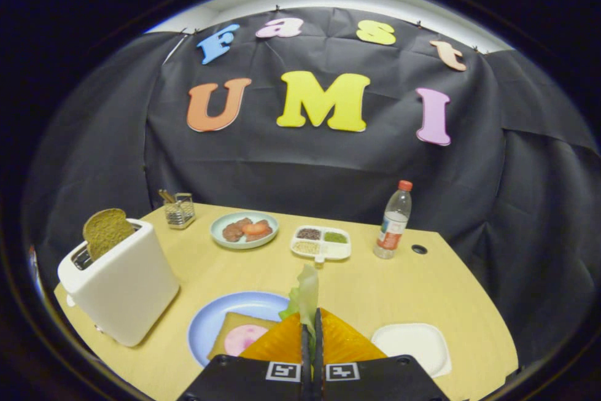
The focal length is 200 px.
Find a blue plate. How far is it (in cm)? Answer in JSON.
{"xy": [258, 304], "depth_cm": 30.8}
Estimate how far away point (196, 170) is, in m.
0.751
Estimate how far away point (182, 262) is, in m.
0.391
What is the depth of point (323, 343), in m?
0.090
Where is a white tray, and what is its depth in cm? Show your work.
Location: (332, 250)
Edge pixels: (291, 241), (350, 248)
Size in the image = sqrt((350 - 291)**2 + (248 - 241)**2) = 59 px
Real size ~ 16.3 cm
Distance from the camera = focal length * real size / size in the image = 200 * 16.3 / 59 = 55.3 cm
